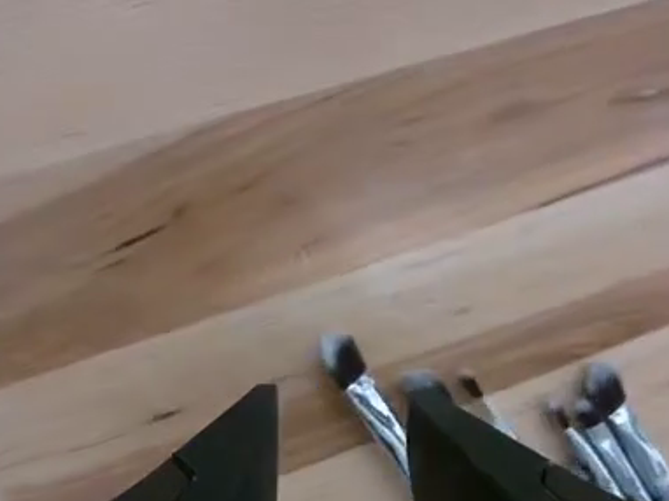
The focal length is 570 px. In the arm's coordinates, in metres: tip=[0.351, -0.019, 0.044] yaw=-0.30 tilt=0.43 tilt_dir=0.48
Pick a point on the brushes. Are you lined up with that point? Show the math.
Brushes: at (363, 400)
Going straight down, the gripper lands at: (284, 387)
Offset right in the image: about 0.020 m
Offset up in the image: about -0.003 m
Image right, in the arm's axes = (cos(yaw), sin(yaw)) = (cos(-0.30), sin(-0.30)) = (0.955, -0.296)
Image up, in the arm's axes = (-sin(yaw), cos(yaw)) = (0.296, 0.955)
Move = offset right * image right + offset up * image up = 0.020 * (0.955, -0.296) + (-0.003) * (0.296, 0.955) = (0.018, -0.009) m
Goal = tip + move = (0.351, -0.019) + (0.018, -0.009) = (0.369, -0.028) m
Length of the move = sqrt(0.018^2 + (-0.009)^2) = 0.02012 m
Lined up (within 0.02 m)? 0.02012 >= 0.02, so no
